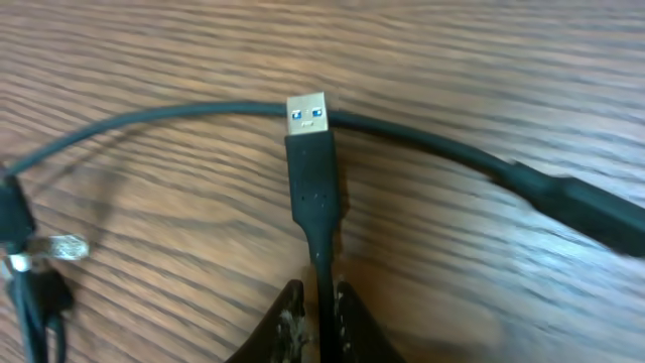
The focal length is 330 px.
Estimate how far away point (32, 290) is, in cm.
11.9
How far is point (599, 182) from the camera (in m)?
0.08
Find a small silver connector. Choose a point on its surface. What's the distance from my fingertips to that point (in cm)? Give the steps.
Where the fingertips would meet: pixel (320, 298), depth ≈ 9.5 cm
Small silver connector: pixel (305, 106), depth ≈ 10.0 cm
Ahead = object depth - fingertip depth = 10.0 - 9.5 = 0.5 cm
Right of the fingertips ≈ -0.4 cm
Down from the fingertips ≈ -5.7 cm
Distance = sqrt(ahead^2 + right^2 + down^2) = sqrt(0.5^2 + (-0.4)^2 + (-5.7)^2) = 5.7 cm
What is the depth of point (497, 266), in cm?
8.6
